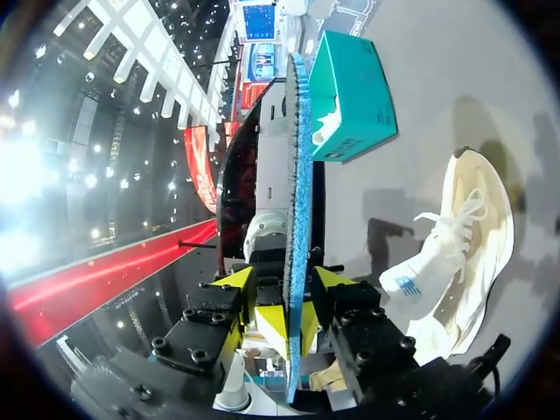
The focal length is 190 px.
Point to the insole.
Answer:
(297,175)

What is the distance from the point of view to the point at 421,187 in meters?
0.272

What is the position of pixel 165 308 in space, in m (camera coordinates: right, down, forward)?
(-4.073, 3.700, 4.657)

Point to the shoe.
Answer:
(464, 253)

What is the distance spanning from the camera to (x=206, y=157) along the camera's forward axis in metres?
5.889

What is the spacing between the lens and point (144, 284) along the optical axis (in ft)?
13.391

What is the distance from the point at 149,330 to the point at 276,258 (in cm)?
701.5

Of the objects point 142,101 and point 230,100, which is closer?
point 142,101

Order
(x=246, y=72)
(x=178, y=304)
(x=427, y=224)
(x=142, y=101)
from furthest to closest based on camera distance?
(x=246, y=72) > (x=178, y=304) > (x=142, y=101) > (x=427, y=224)

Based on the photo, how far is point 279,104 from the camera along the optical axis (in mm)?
2623

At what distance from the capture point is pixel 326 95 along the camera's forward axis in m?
0.670

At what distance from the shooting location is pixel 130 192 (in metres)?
3.979

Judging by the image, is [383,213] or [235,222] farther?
[235,222]

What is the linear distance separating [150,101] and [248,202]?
5147 mm

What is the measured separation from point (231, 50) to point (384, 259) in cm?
900.5

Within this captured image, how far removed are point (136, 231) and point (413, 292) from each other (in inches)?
238.08

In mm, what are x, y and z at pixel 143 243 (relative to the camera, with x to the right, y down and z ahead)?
(-4108, 1235, 4178)

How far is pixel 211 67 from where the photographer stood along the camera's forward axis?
5.747 meters

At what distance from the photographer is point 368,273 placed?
46.4cm
